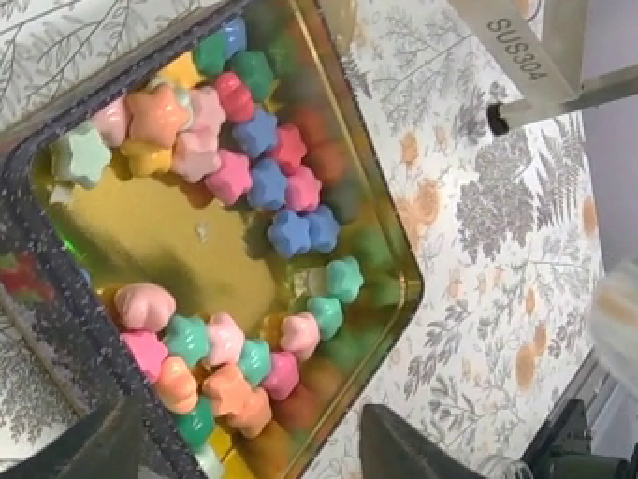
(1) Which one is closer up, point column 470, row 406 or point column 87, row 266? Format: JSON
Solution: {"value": "point column 87, row 266"}
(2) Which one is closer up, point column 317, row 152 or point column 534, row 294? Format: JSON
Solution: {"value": "point column 317, row 152"}
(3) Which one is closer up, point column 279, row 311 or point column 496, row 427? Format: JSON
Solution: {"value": "point column 279, row 311"}
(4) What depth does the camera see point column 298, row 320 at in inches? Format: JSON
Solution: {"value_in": 14.0}
